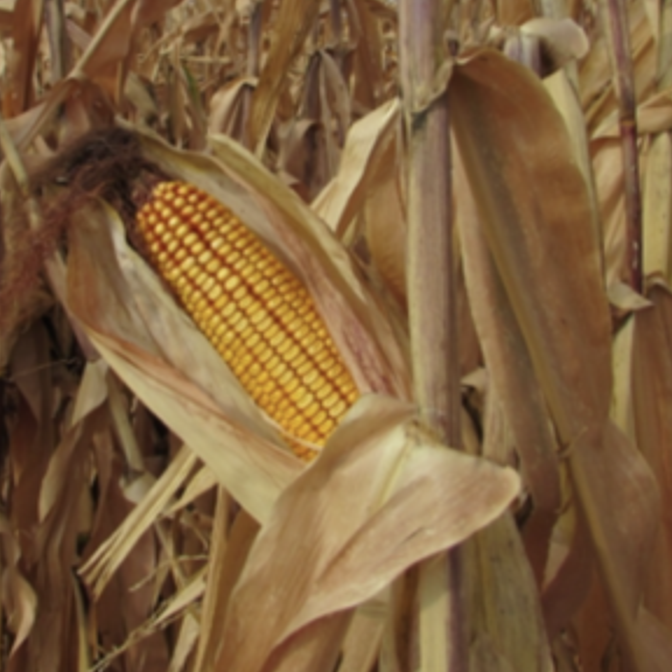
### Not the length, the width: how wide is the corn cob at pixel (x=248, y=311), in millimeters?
55 mm.

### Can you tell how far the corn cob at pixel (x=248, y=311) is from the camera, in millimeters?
664 mm.

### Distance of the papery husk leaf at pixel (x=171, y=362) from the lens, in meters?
0.688 m.

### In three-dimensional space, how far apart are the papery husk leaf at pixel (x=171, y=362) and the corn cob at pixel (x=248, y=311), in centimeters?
5.7 cm.

